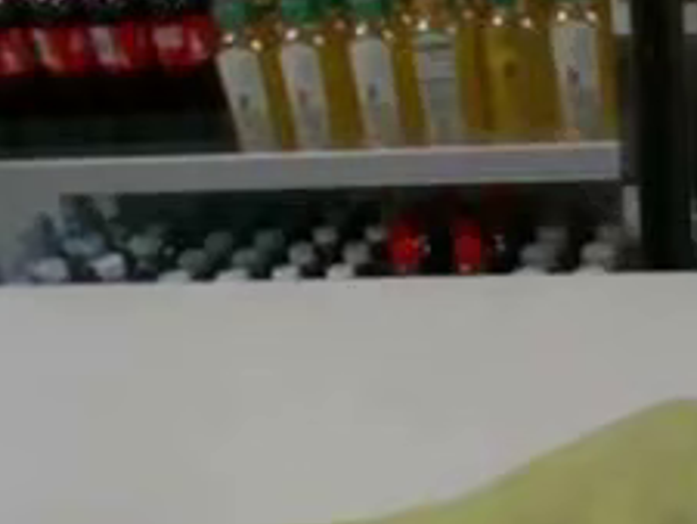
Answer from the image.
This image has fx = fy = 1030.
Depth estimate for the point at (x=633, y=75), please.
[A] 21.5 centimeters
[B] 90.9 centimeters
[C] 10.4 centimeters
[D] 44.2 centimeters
B
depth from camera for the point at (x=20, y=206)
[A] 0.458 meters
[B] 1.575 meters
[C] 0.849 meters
B
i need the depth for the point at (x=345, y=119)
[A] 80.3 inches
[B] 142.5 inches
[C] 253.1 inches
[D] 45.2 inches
D
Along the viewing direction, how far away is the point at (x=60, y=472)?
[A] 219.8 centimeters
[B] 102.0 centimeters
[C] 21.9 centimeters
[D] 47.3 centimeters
D
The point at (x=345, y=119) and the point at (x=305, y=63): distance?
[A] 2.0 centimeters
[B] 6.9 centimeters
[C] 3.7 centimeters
B
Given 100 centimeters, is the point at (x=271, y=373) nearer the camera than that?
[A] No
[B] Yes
B
